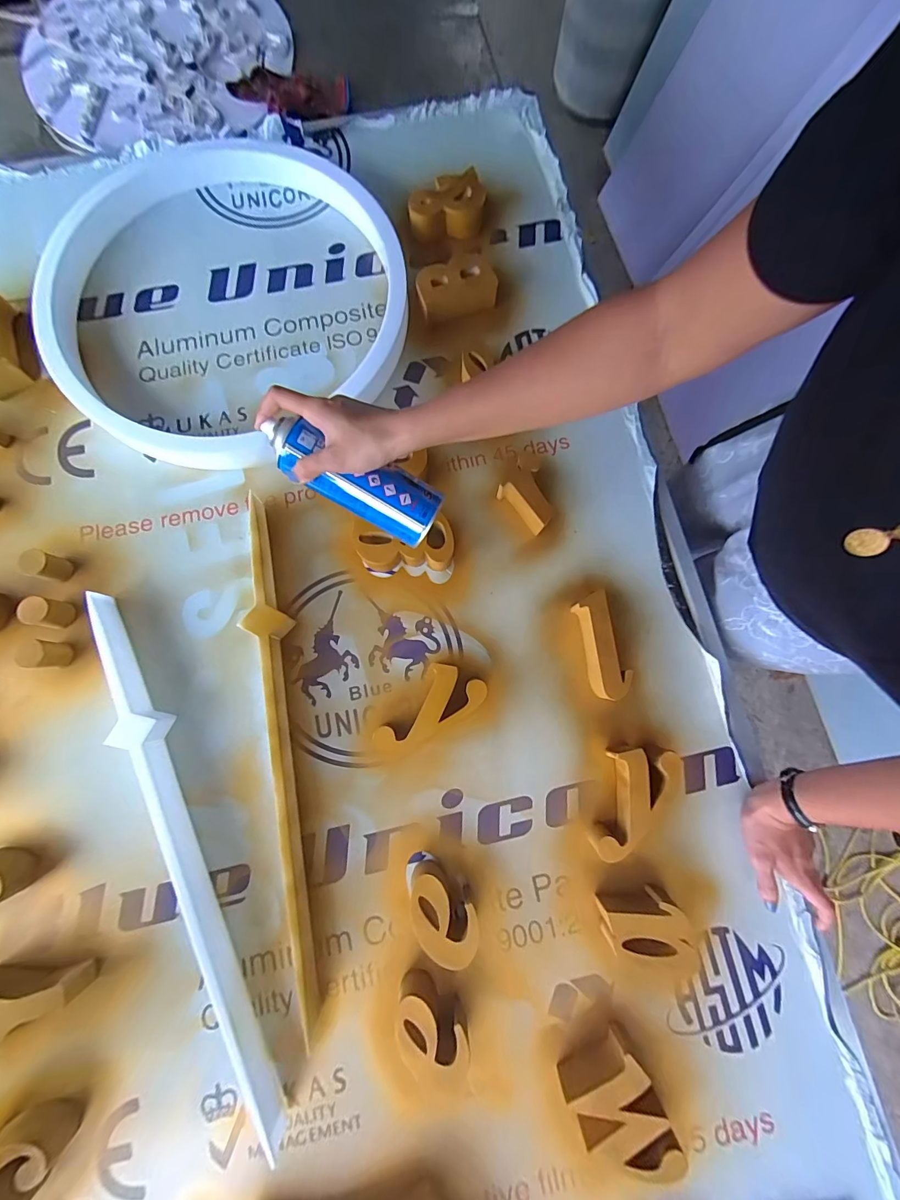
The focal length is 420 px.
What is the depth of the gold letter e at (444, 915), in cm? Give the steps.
Opposite edges: (430, 855), (443, 969)
True size ~ 12.4 cm
Size in the image = sqrt((443 - 430)**2 + (969 - 855)**2) = 115 px
Depth = focal length * true size / size in the image = 420 * 12.4 / 115 = 45.3 cm
